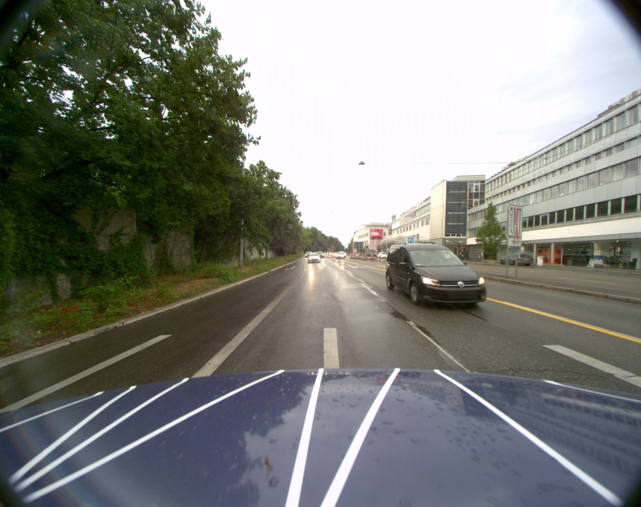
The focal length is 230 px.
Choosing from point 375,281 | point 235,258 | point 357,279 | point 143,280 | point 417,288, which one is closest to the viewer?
point 417,288

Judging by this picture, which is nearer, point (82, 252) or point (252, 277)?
point (82, 252)

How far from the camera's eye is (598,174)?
81.1 ft

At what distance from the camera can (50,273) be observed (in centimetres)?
688

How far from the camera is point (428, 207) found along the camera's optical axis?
64.5 metres

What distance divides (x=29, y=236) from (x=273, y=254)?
3564 centimetres

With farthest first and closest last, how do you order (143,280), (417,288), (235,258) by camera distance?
(235,258), (143,280), (417,288)

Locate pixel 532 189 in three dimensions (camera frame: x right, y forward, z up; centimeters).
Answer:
(3159, 3369, 996)

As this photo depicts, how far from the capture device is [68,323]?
4956 millimetres

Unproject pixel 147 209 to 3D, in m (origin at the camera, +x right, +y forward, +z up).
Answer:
(-9.01, 11.60, 2.39)

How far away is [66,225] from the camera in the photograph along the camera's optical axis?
736 centimetres

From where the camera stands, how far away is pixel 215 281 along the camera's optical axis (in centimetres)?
1147

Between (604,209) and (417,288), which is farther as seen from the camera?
(604,209)

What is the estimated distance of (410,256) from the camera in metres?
9.07

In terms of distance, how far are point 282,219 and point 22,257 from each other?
23127mm

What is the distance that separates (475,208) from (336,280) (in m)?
51.5

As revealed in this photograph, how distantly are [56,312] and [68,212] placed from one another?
343 centimetres

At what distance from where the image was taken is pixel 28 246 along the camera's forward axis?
6.21 m

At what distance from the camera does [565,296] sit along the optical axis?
767 cm

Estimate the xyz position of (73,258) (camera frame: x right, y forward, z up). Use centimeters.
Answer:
(-802, 726, -9)

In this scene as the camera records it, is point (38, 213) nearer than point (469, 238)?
Yes

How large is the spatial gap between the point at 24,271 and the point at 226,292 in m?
5.72

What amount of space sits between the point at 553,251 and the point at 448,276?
3674 cm
